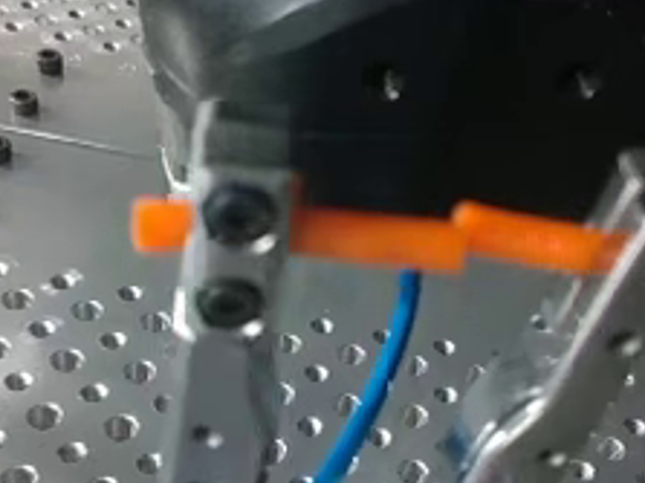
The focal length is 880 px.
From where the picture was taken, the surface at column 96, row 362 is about 25 centimeters away.
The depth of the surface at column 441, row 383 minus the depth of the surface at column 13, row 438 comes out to 4 centimeters.
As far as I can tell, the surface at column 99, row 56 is 37 centimeters from the camera.
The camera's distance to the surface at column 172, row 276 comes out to 28 centimeters.
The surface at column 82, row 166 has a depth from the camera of 31 centimeters.
